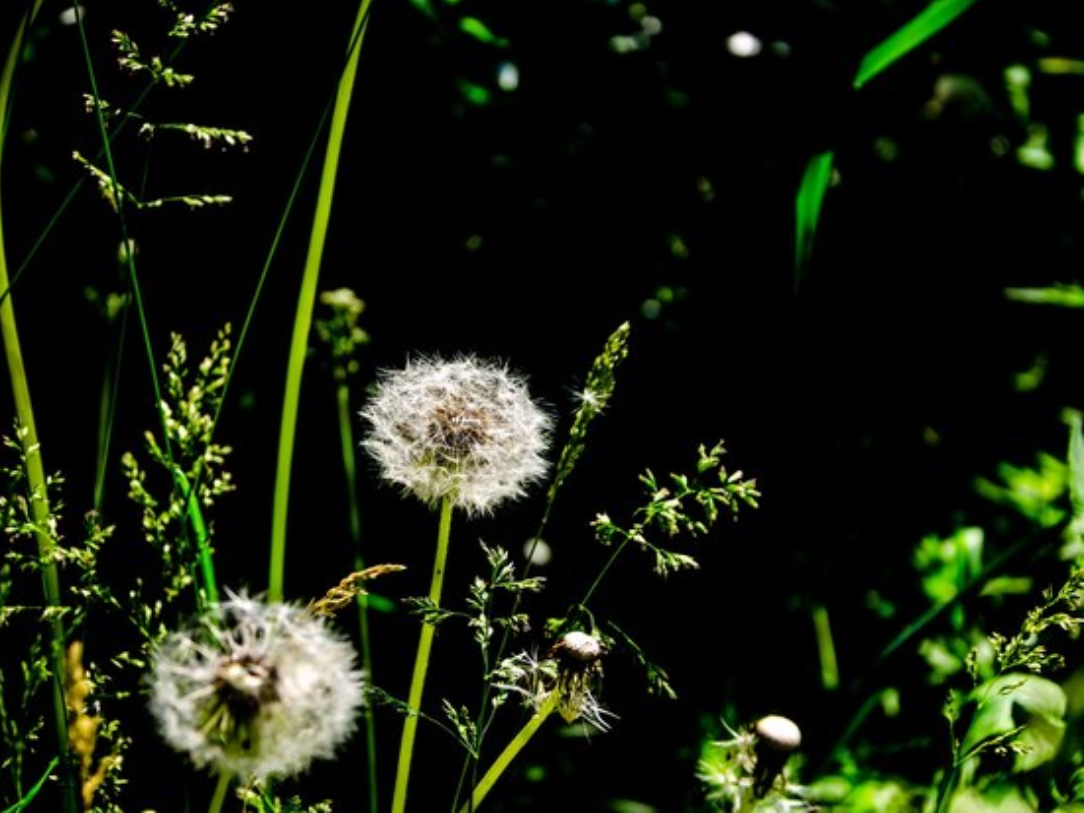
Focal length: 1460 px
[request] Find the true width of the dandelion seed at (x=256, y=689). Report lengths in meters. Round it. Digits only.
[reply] 0.04
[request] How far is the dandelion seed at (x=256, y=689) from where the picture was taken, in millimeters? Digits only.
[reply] 302
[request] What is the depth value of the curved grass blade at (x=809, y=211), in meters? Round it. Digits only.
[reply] 0.43
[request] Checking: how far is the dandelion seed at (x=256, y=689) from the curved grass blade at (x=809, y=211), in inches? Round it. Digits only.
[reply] 9
